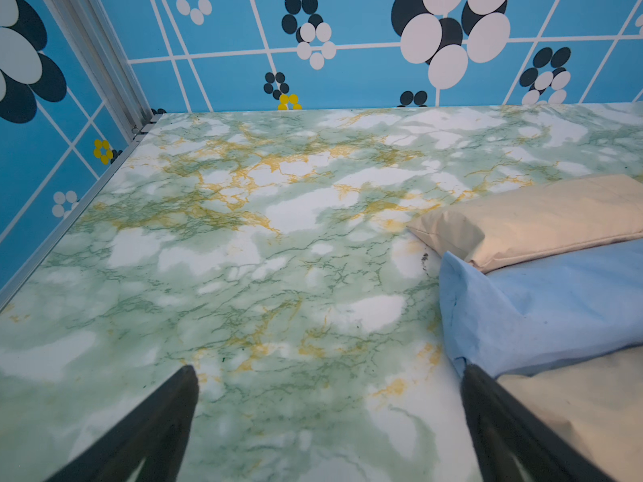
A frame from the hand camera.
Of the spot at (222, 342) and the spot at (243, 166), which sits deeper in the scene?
The spot at (243, 166).
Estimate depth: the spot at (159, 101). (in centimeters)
Approximately 41.4 cm.
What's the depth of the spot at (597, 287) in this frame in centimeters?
Approximately 14.7 cm.
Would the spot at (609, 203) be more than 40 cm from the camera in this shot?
No.
